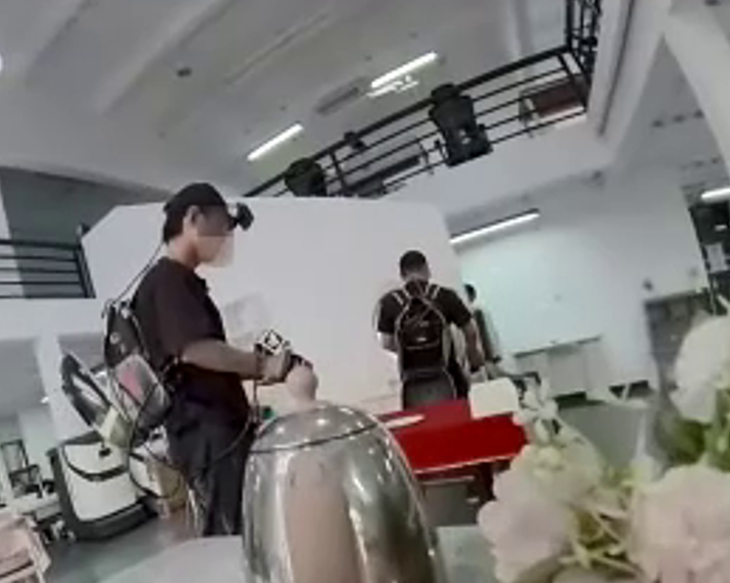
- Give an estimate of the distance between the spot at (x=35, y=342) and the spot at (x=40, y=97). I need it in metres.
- Roughly 3.93 m.
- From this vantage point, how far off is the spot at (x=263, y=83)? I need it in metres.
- Roughly 7.28 m.
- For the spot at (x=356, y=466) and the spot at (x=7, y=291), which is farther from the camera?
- The spot at (x=7, y=291).
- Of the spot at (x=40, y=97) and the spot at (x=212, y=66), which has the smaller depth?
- The spot at (x=40, y=97).
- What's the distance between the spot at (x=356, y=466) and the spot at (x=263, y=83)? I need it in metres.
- Roughly 8.03 m.
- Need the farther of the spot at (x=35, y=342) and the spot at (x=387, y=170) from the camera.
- The spot at (x=387, y=170).
